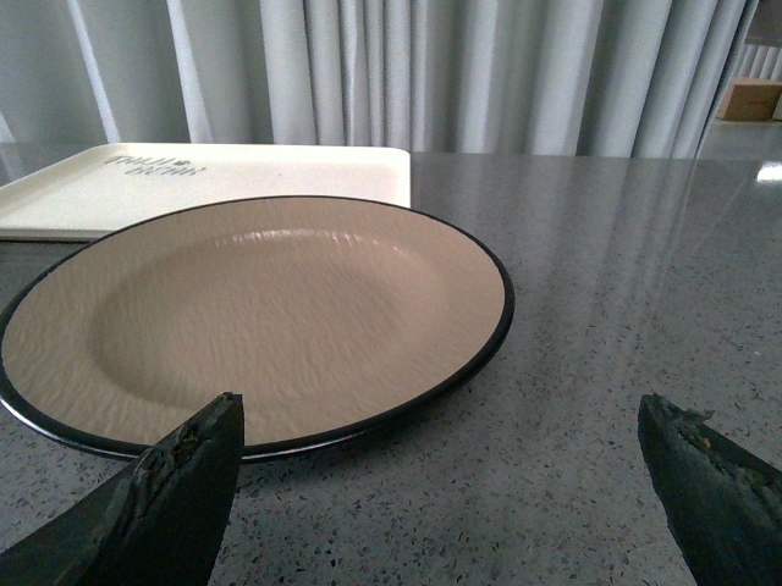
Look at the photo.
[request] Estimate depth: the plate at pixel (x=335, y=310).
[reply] About 10.3 in
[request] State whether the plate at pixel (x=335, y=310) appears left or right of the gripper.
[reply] Left
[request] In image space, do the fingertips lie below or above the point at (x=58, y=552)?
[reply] Above
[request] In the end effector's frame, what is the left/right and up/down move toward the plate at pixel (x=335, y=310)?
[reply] Left: 1.5 in, down: 2.6 in
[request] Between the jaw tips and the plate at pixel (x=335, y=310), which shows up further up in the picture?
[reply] The plate at pixel (x=335, y=310)
